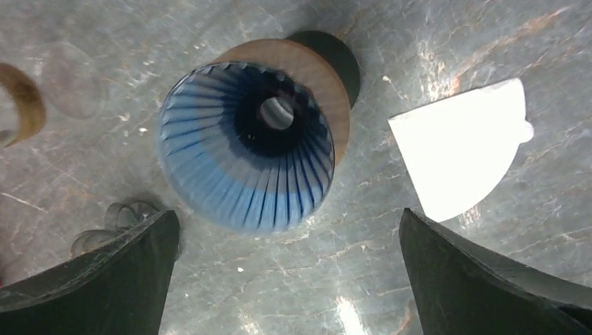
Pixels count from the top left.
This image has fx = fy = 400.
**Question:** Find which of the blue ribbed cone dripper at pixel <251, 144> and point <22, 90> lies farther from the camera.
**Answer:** point <22, 90>

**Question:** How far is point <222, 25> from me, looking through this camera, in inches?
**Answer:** 14.7 in

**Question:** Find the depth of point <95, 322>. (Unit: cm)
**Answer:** 8.6 cm

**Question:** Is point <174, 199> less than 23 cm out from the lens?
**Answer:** no

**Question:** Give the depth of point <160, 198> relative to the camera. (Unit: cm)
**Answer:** 47.4 cm

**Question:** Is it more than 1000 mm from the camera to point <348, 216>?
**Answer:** no

